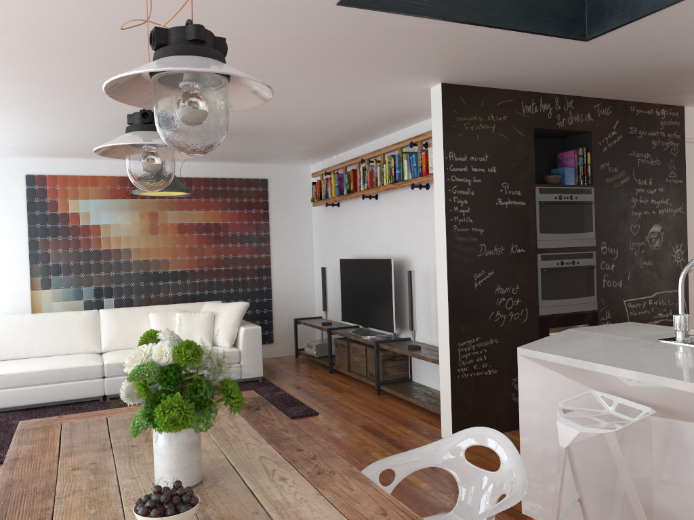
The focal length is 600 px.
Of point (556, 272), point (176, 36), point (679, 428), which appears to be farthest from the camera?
point (556, 272)

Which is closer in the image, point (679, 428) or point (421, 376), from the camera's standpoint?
point (679, 428)

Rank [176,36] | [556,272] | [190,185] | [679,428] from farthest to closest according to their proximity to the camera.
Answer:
1. [190,185]
2. [556,272]
3. [679,428]
4. [176,36]

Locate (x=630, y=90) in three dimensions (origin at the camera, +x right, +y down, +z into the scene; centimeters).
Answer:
(215, -128, 455)

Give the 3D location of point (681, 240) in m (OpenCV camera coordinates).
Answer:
(2.87, -0.17, 5.15)

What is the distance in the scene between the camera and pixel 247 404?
255 cm

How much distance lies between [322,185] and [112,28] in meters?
4.36

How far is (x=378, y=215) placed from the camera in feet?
20.6

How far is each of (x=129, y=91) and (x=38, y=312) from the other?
242 inches

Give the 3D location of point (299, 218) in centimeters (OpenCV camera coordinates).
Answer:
(-63, -55, 796)

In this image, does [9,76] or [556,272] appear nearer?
[9,76]

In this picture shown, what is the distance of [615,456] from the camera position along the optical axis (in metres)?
2.12

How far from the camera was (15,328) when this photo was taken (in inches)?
233

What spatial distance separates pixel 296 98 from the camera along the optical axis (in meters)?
4.45

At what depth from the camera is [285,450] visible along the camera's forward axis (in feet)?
6.39

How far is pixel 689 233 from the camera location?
5335mm

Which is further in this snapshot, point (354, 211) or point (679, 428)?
point (354, 211)

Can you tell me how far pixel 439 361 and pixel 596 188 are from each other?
189 centimetres

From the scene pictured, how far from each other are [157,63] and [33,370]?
16.6ft

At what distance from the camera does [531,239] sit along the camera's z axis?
448cm

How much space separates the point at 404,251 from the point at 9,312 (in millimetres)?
4378

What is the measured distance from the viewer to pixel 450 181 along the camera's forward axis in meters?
4.18

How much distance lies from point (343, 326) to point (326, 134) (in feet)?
7.12
